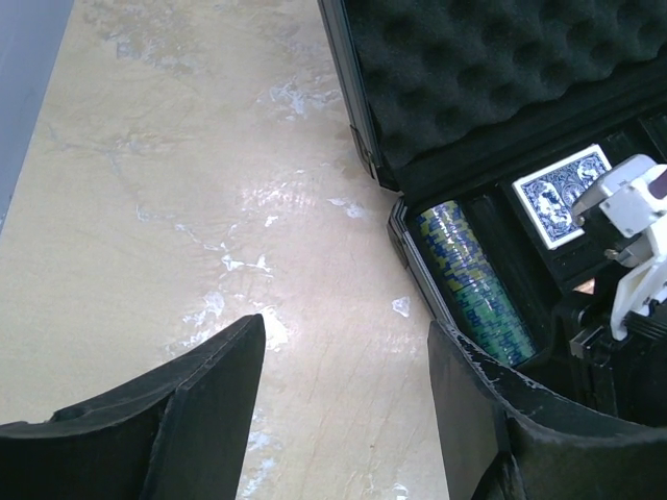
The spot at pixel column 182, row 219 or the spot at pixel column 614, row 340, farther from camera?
The spot at pixel column 182, row 219
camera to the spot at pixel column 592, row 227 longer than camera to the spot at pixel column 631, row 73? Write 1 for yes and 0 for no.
0
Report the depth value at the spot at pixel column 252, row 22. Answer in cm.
43.9 centimetres
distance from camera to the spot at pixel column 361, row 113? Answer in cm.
31.1 centimetres
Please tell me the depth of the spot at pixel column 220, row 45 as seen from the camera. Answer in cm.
43.3 centimetres
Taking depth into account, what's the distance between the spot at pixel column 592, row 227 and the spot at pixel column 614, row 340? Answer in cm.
5.8 centimetres
